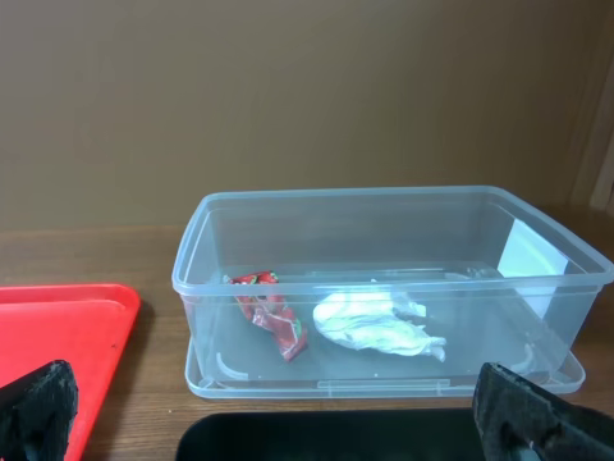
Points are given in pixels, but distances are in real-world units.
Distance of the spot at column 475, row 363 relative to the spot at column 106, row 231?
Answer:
512 mm.
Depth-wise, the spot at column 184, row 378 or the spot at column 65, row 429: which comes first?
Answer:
The spot at column 65, row 429.
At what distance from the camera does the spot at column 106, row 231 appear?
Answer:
595 mm.
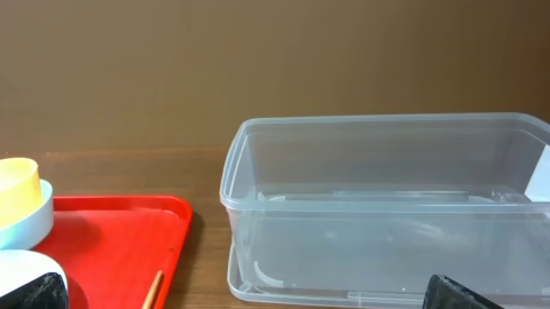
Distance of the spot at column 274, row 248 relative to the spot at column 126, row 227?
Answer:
210 mm.
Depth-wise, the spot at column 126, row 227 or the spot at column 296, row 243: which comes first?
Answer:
The spot at column 296, row 243.
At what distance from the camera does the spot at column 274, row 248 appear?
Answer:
307 mm.
